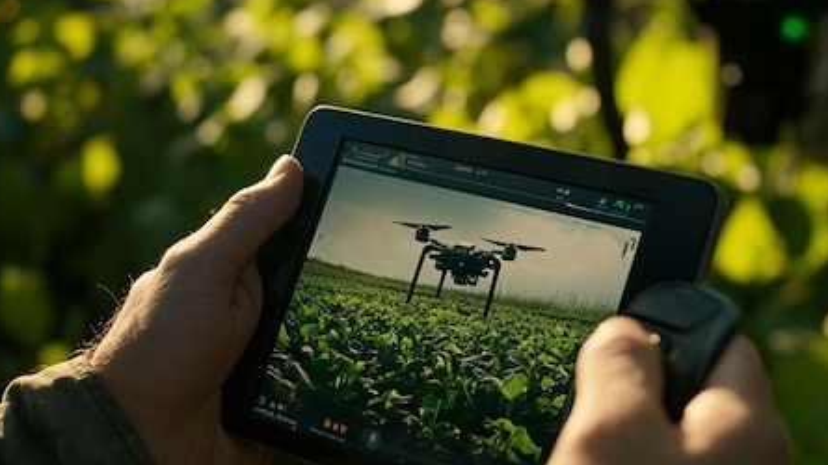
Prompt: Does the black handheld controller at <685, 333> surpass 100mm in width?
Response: No.

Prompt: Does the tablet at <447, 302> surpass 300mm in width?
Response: No.

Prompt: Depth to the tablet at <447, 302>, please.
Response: 882mm.

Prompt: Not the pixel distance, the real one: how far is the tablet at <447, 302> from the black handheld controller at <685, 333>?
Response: 158mm.

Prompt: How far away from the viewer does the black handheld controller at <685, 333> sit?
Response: 758mm.

